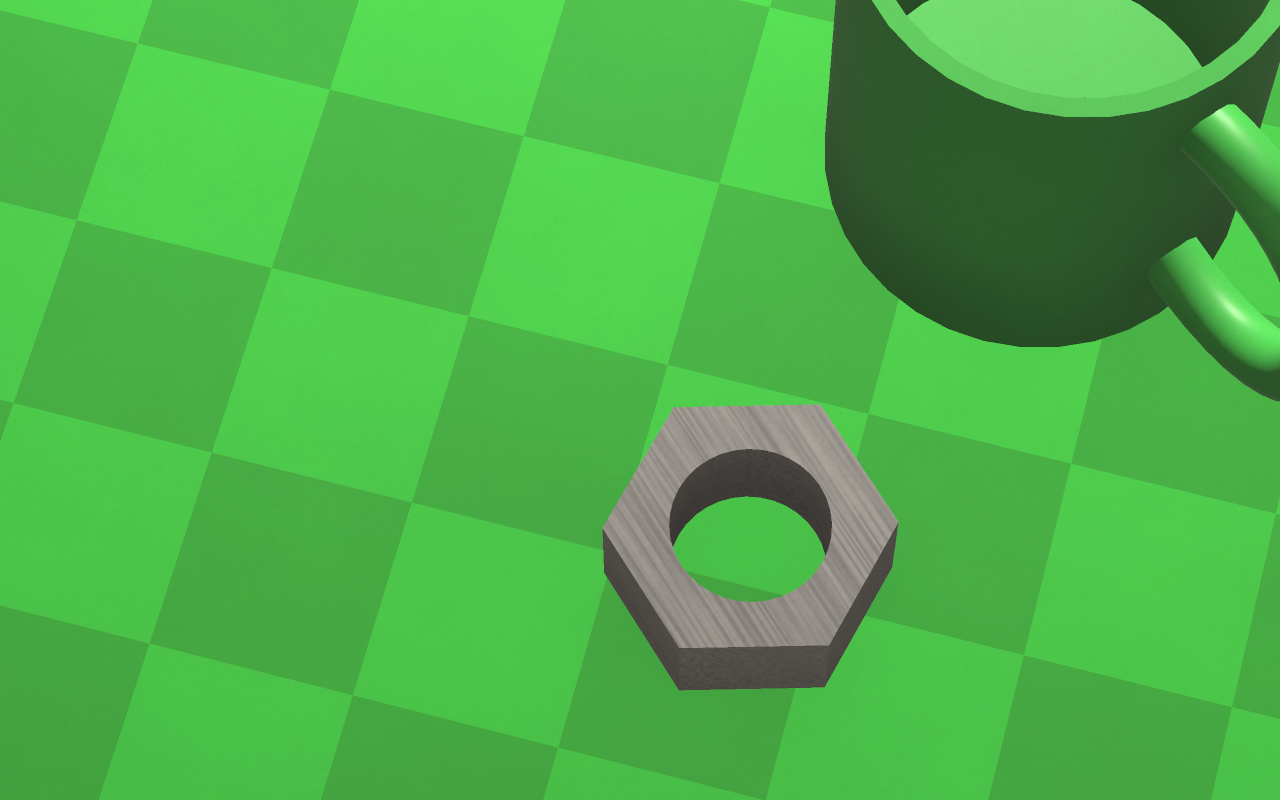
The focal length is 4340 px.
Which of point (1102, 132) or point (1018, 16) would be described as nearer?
point (1102, 132)

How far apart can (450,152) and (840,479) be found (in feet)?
0.30

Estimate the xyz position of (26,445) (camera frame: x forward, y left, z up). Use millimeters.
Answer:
(678, 96, -7)

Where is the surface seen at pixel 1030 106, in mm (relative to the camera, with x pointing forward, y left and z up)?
(606, -55, 41)

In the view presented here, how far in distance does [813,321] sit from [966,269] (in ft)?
0.11

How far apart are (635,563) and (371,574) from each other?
0.151 feet

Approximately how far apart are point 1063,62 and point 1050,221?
0.07m

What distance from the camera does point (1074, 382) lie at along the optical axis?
2.234 feet

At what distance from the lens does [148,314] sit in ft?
2.25

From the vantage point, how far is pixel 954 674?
663mm

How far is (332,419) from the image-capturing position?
67.9cm

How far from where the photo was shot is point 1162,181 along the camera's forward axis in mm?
632

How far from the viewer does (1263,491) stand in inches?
26.53

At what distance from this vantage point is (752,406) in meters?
0.66

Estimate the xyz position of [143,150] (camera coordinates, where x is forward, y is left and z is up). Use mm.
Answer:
(697, 80, 40)

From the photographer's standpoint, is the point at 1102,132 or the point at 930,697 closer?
the point at 1102,132

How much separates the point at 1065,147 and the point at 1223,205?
0.190ft

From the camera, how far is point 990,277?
66.1 centimetres

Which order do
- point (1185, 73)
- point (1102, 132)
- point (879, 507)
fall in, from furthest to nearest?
point (1185, 73), point (879, 507), point (1102, 132)

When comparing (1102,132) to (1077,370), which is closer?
(1102,132)

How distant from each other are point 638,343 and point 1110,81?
8.7 centimetres

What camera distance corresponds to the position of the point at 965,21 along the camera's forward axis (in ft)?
2.30

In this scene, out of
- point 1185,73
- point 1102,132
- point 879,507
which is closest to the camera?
point 1102,132
